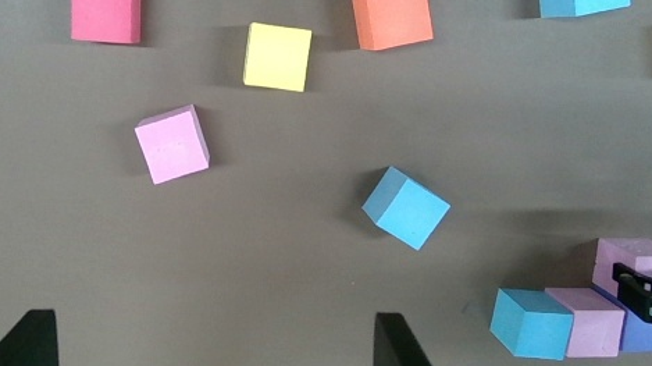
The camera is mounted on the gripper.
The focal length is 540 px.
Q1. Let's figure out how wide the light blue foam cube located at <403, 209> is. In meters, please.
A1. 0.076 m

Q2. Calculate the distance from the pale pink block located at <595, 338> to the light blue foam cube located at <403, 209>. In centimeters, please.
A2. 29.4 cm

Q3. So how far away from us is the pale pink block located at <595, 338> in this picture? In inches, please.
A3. 24.8 in

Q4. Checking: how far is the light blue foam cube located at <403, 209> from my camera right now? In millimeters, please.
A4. 582 mm

